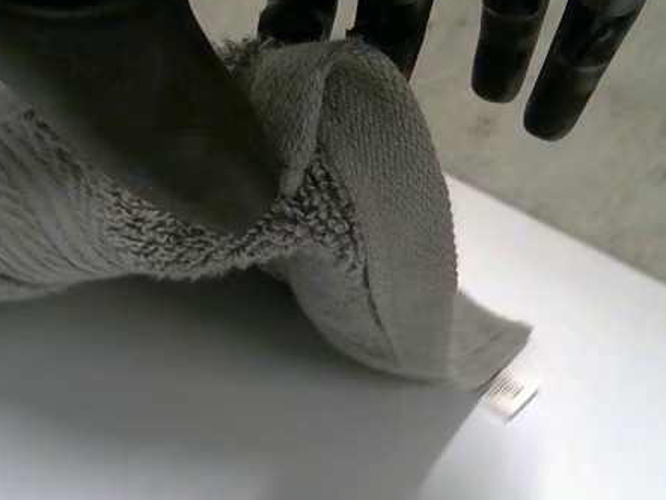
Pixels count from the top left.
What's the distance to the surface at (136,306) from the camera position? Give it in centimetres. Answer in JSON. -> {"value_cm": 28.8}
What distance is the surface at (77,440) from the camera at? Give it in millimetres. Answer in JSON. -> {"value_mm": 215}
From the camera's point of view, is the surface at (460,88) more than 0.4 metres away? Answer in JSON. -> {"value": true}
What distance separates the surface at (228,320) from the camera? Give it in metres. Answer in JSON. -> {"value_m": 0.301}
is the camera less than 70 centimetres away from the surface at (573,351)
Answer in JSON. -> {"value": true}
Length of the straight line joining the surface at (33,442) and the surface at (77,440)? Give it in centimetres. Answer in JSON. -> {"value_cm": 1.5}
